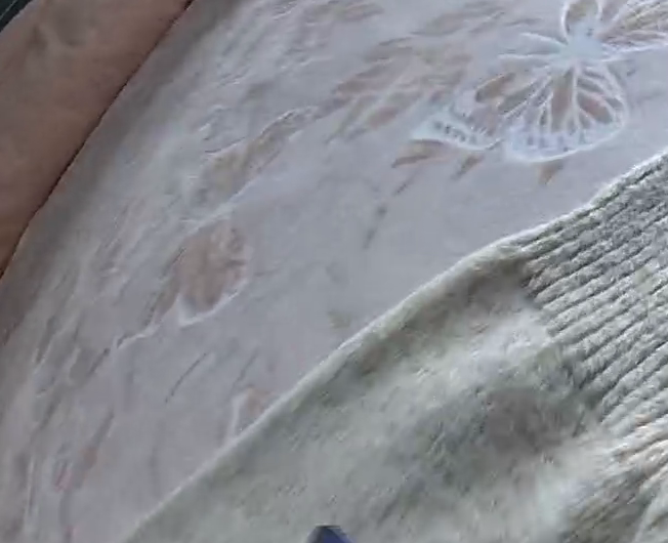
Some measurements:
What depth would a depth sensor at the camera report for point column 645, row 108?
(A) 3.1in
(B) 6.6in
(B)
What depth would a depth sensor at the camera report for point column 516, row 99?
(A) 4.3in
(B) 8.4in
(B)
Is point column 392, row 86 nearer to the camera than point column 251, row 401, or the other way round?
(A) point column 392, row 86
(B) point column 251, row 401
(B)
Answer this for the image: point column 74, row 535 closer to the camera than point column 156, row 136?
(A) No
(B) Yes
(B)
